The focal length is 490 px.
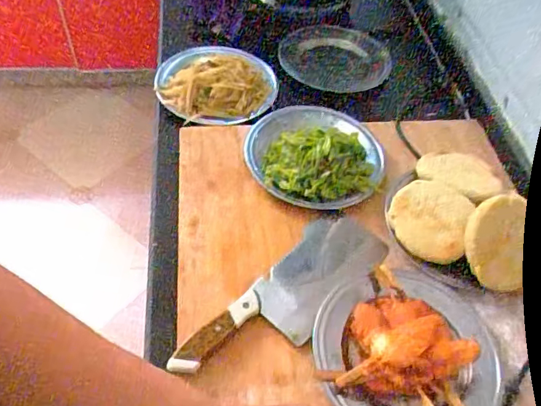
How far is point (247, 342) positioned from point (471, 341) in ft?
0.830

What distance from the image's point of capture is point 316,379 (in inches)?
20.57

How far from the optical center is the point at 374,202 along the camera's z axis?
68.0 cm

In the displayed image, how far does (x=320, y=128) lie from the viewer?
75.0 centimetres

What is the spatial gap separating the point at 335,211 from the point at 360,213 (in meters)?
0.035

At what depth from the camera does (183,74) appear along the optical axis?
83.0 centimetres

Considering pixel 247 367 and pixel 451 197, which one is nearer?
pixel 247 367

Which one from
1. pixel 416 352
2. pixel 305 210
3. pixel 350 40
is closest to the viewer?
pixel 416 352

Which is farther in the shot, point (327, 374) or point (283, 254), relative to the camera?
point (283, 254)

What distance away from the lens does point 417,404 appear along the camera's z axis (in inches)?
20.09

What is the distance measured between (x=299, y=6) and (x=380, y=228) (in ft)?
1.948

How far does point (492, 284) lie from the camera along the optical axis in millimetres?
607

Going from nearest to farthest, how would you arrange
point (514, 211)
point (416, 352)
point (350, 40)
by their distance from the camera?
point (416, 352)
point (514, 211)
point (350, 40)

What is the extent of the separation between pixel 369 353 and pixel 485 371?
0.133 m

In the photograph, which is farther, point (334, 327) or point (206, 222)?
point (206, 222)

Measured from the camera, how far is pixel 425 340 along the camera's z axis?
529 mm

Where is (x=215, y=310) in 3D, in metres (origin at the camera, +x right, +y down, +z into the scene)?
(-0.064, 0.126, 0.570)

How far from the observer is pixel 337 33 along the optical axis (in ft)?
3.176

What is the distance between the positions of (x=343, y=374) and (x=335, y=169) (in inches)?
11.40

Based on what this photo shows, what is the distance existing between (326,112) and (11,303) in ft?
1.920

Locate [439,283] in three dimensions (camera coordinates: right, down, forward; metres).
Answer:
(0.210, 0.099, 0.607)

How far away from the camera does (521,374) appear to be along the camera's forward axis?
56.5 centimetres

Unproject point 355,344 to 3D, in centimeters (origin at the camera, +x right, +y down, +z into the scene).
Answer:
(9.3, 15.6, 54.1)
